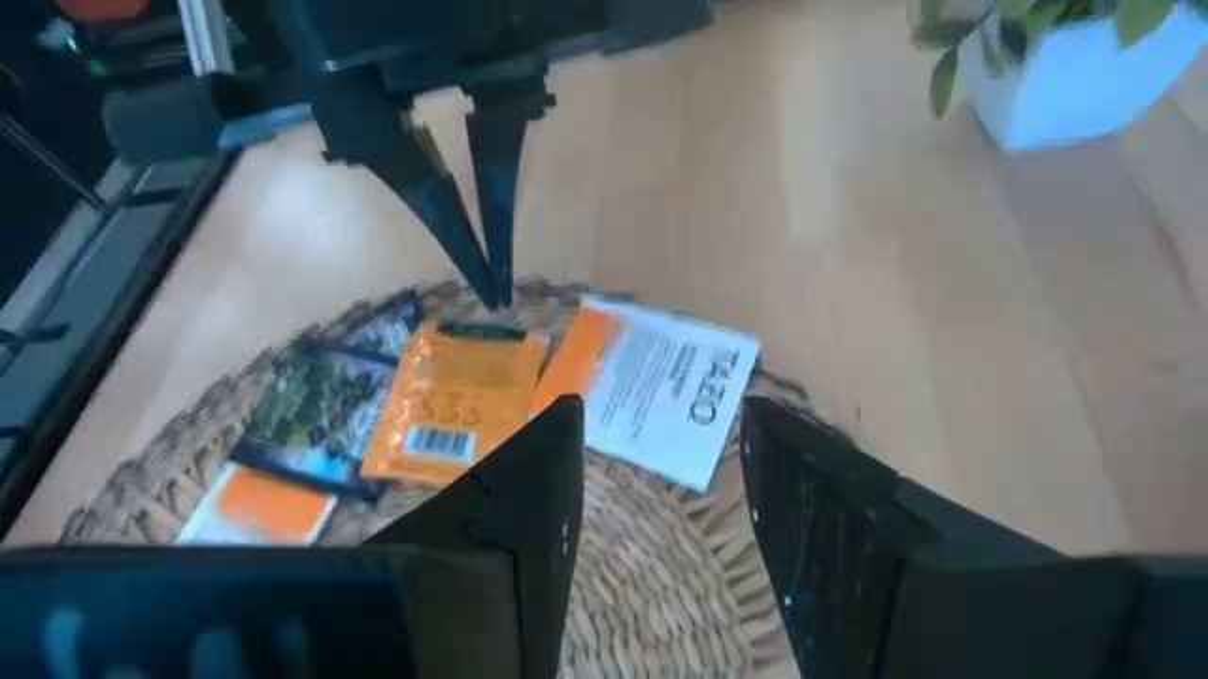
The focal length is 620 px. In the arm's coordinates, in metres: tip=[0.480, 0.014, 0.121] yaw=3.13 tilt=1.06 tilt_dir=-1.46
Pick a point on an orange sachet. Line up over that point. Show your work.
Orange sachet: at (450, 408)
Going straight down, the gripper lands at: (714, 617)
Gap right in the picture ≈ -0.101 m
Gap up in the picture ≈ 0.086 m
Picture right, in the arm's axes = (cos(yaw), sin(yaw)) = (cos(3.13), sin(3.13)) = (-1.000, 0.012)
Picture up, in the arm's axes = (-sin(yaw), cos(yaw)) = (-0.012, -1.000)
Move = gap right × picture right + gap up × picture up = -0.101 × (-1.000, 0.012) + 0.086 × (-0.012, -1.000) = (0.100, -0.087) m
Target = tip + move = (0.480, 0.014) + (0.100, -0.087) = (0.580, -0.073) m
Distance to move = √(0.100² + (-0.087)²) = 0.133 m
Lined up before moving (within 0.02 m)? 0.133 ≥ 0.02, so no
